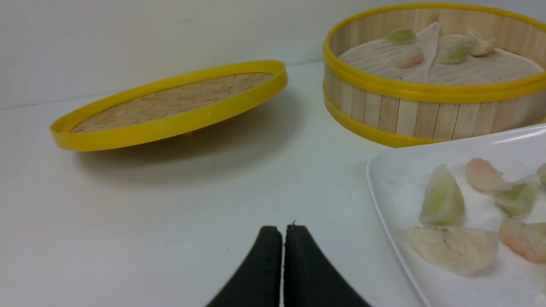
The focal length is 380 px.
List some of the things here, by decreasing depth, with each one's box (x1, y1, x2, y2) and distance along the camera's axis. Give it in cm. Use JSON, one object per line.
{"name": "green dumpling", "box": [384, 28, 417, 45], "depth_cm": 57.1}
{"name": "white dumpling", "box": [466, 28, 498, 57], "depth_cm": 53.3}
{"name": "green dumpling", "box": [439, 41, 468, 64], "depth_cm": 52.0}
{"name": "yellow bamboo steamer lid", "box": [50, 61, 288, 151], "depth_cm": 51.0}
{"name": "bamboo steamer basket", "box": [323, 3, 546, 147], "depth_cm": 40.2}
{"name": "white plate", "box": [366, 124, 546, 307], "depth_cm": 36.2}
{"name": "white dumpling", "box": [465, 158, 511, 191], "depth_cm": 34.9}
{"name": "white dumpling", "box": [408, 227, 499, 276], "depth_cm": 28.2}

